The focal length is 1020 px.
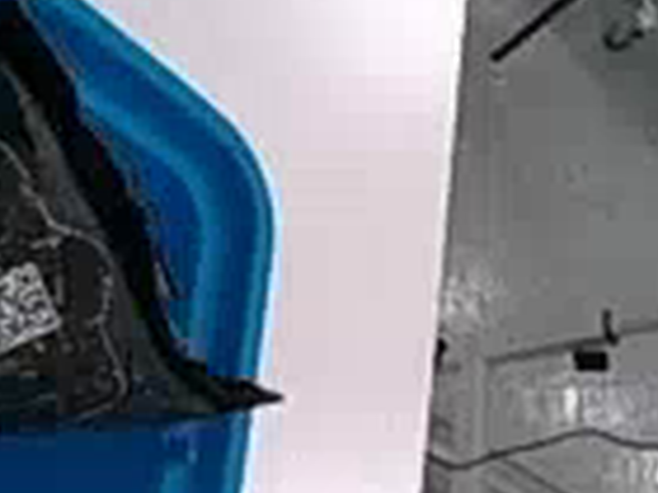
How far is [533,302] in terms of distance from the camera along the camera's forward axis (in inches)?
90.51

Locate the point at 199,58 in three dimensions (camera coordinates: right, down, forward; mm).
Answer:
(-45, -64, 351)

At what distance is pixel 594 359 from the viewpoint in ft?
3.80

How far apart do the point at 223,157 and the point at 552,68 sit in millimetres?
2474

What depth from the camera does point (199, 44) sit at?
353mm

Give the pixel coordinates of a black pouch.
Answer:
(77, 349)

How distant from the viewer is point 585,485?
2276 millimetres

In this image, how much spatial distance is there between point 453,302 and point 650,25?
1.48 meters

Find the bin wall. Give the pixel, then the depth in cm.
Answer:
[237,246], 23.3 cm

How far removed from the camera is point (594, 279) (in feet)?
8.43

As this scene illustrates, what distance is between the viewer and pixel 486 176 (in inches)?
88.50

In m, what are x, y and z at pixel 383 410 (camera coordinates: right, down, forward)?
(0.019, 0.064, 0.398)

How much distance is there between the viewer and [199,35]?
354mm

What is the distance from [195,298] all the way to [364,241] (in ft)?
0.62

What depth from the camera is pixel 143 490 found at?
206mm
